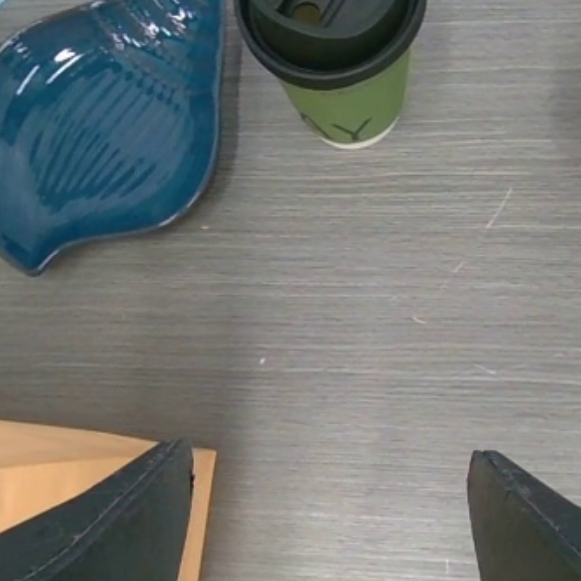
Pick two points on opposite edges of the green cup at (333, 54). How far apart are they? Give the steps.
True size ≈ 7.0 cm
Edge pixels: (255, 54), (409, 54)
Size in the image = 409 - 255 = 154 px
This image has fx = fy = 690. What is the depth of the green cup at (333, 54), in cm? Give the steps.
Depth = focal length · true size / size in the image = 690 · 7.0 / 154 = 31.4 cm
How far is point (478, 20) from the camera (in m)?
0.412
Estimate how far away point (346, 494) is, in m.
0.399
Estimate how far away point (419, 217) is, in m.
0.407
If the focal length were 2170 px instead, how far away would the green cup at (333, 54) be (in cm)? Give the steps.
Depth = focal length · true size / size in the image = 2170 · 7.0 / 154 = 98.6 cm
